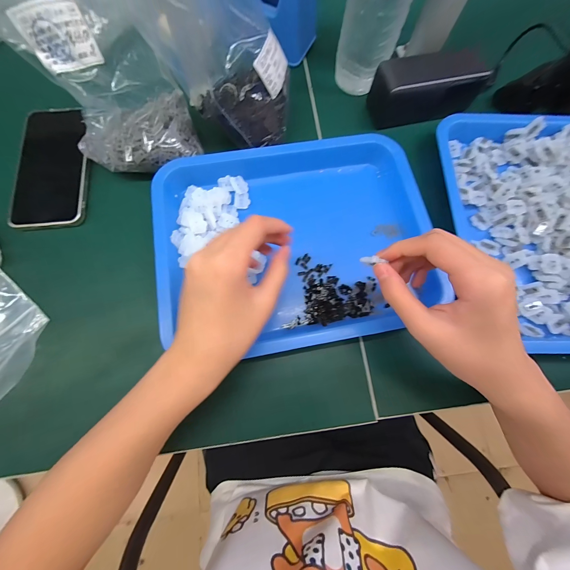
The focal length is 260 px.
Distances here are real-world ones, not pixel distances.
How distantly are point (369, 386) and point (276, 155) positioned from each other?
0.277 m

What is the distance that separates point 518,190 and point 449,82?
0.498 feet

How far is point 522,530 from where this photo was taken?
26.5cm

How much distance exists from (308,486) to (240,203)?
1.304ft

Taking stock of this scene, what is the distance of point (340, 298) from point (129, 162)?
271 mm

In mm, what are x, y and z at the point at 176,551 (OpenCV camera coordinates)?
(-335, 827, 799)

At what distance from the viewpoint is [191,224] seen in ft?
0.889

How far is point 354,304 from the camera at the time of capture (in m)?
0.270

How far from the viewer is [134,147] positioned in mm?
275

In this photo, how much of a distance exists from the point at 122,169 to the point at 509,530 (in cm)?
57.4

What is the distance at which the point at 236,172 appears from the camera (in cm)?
30.2

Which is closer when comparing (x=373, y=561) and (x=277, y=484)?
(x=373, y=561)

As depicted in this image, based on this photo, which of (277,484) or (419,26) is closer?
(419,26)

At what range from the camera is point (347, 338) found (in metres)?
0.265

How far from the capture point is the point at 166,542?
0.794m

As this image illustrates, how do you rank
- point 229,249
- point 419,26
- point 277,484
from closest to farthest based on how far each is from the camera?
point 229,249, point 419,26, point 277,484

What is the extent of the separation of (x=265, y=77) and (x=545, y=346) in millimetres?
379

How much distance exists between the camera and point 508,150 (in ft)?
1.035

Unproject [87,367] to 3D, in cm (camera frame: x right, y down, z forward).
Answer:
(-22.5, 9.5, 29.4)

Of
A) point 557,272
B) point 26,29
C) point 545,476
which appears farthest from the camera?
point 557,272

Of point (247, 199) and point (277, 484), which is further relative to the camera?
point (277, 484)

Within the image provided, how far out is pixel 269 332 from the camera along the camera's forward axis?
0.259 meters

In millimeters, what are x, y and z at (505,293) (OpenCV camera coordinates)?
(130, 5, 152)
